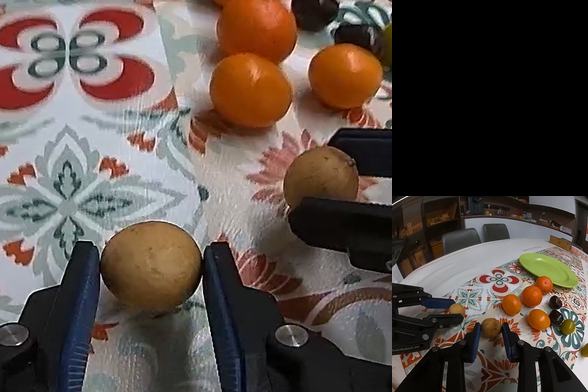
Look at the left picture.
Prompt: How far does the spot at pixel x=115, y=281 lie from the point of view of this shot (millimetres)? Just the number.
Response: 117

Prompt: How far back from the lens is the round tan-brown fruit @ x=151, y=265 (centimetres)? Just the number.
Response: 11.5

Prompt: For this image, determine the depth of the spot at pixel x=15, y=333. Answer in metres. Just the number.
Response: 0.079

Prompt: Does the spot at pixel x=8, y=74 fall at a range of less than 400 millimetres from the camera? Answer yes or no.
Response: yes

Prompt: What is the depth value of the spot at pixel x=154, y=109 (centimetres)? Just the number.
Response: 18.8

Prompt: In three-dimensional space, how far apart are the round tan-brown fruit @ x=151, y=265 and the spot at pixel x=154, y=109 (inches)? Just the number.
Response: 3.6

